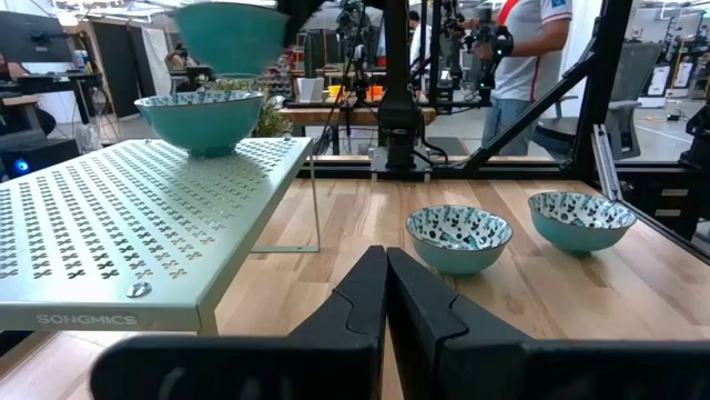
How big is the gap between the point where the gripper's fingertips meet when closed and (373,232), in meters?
0.431

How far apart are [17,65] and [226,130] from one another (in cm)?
401.3

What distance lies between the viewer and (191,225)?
0.211 metres

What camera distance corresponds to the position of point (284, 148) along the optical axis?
0.392m

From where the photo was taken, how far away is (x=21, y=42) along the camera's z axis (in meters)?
3.021

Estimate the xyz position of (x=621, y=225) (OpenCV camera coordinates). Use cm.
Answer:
(32.8, 2.7, 44.3)

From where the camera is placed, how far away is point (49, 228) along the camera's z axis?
0.209 m

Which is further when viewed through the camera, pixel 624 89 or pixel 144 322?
pixel 624 89

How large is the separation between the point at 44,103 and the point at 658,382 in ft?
14.105

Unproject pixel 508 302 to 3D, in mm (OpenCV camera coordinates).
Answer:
(160, 106, 380)

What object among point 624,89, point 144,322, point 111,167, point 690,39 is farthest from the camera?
point 690,39

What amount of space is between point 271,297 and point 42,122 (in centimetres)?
385.7

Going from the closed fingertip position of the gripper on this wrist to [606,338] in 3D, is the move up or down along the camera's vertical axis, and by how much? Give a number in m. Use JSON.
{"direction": "down", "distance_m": 0.106}

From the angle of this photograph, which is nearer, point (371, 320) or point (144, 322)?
point (371, 320)

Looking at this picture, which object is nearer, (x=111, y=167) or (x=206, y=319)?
(x=206, y=319)

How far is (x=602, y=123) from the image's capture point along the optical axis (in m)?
0.715

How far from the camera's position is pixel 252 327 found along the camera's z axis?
35.3 cm

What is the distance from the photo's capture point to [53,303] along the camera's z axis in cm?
13.9

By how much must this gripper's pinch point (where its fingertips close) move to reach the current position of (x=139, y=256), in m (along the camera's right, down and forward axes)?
(-0.117, 0.007, 0.065)

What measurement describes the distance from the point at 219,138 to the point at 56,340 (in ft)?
0.818

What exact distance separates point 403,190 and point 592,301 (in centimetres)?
38.7

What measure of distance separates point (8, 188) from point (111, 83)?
3.826 m

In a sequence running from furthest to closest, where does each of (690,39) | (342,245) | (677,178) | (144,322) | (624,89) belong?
(690,39) > (624,89) > (677,178) > (342,245) > (144,322)

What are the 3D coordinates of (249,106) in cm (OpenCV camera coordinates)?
(-11.1, -9.9, 36.4)

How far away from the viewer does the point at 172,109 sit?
0.317 m

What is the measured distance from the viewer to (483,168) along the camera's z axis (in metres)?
0.780

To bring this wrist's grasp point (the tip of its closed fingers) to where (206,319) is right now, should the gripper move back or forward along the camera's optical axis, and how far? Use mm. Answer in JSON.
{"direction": "forward", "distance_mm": 33}
